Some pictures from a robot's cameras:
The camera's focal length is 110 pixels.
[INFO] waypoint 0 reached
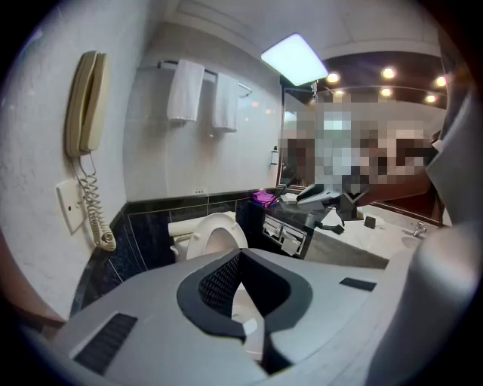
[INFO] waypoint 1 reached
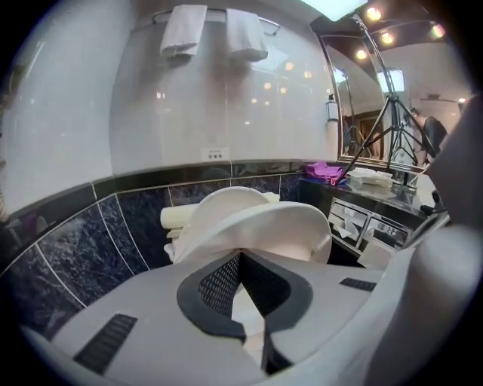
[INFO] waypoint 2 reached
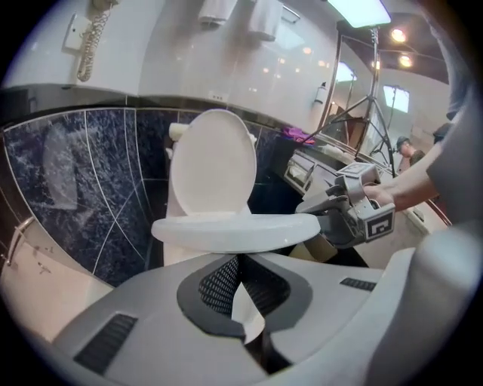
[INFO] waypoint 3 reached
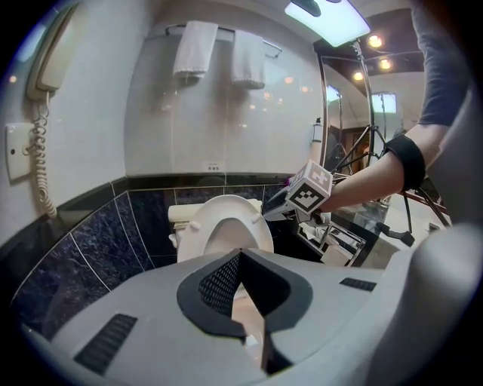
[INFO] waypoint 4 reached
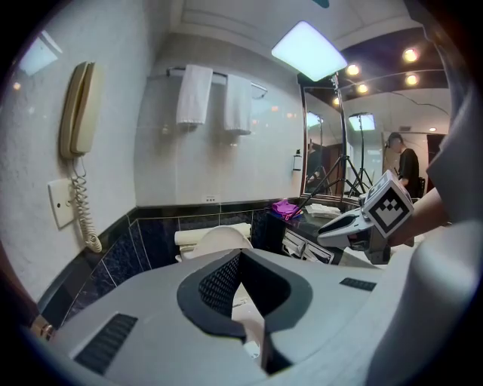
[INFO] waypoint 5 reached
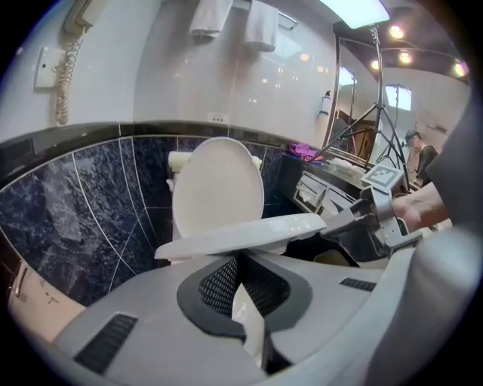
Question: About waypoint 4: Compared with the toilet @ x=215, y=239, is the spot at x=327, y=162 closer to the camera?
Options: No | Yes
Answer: No

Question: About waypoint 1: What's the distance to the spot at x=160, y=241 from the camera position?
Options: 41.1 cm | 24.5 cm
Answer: 41.1 cm

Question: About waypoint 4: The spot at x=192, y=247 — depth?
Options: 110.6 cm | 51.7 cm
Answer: 51.7 cm

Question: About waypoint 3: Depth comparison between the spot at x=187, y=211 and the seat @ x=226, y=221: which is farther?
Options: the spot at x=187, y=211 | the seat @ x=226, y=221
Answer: the spot at x=187, y=211

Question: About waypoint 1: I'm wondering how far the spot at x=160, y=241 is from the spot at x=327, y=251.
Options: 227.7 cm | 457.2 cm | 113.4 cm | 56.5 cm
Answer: 56.5 cm

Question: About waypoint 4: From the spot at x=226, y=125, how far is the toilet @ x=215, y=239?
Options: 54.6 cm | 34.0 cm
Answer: 54.6 cm

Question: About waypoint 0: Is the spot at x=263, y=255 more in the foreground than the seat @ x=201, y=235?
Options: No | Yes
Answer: Yes

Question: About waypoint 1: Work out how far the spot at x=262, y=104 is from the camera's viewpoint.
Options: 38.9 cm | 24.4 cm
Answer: 38.9 cm

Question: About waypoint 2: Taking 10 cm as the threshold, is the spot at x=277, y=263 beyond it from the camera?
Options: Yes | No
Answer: No

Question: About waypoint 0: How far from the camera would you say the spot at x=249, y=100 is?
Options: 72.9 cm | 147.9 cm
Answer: 72.9 cm

